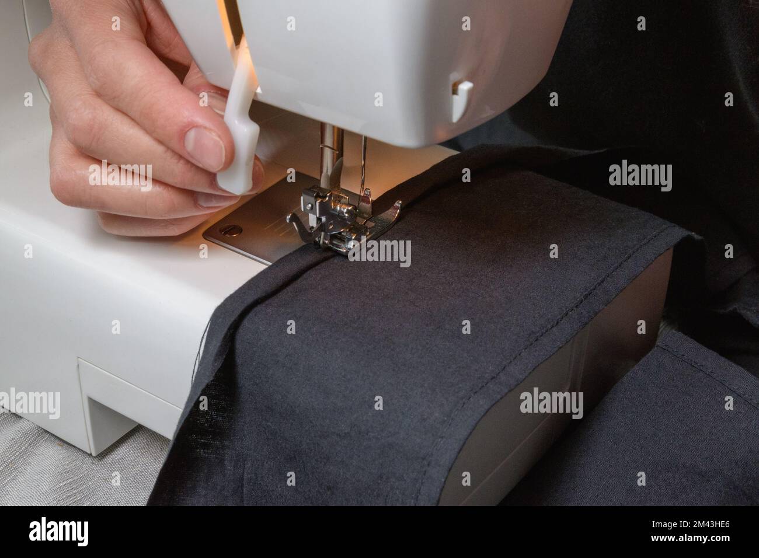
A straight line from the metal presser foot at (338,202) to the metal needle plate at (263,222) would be 4 cm long.
